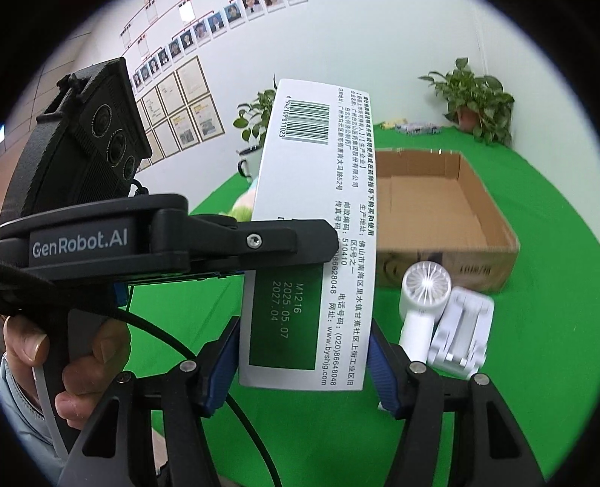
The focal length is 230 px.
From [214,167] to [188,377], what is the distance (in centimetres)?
207.5

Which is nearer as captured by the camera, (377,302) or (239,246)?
(239,246)

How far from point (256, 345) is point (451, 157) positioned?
0.616 m

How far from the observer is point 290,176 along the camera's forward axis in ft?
0.379

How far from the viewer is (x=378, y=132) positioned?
1.071 m

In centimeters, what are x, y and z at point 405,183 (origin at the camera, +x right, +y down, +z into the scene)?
(26.1, -15.2, 52.8)

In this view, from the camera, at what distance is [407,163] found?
0.540m

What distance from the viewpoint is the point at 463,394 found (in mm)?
56

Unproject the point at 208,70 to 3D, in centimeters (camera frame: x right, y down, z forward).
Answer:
(-67.7, -130.9, 128.9)

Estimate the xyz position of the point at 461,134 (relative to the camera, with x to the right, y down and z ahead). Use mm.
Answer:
(808, -568, 876)

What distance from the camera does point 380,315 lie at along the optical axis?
0.281 m

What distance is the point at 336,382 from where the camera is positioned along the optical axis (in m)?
0.099

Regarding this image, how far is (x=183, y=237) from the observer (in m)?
0.063

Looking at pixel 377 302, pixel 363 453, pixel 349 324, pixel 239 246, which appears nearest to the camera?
pixel 239 246

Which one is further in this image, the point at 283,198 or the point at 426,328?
the point at 426,328

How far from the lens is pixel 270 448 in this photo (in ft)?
0.576

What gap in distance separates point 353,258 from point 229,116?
180.9cm

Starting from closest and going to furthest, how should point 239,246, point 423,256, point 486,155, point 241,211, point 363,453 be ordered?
point 239,246, point 363,453, point 423,256, point 241,211, point 486,155

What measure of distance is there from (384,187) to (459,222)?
8.32 inches

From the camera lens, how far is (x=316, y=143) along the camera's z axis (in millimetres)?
121

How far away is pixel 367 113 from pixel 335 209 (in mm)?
73

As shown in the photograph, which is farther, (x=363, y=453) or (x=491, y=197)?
(x=491, y=197)

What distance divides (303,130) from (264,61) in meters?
1.549
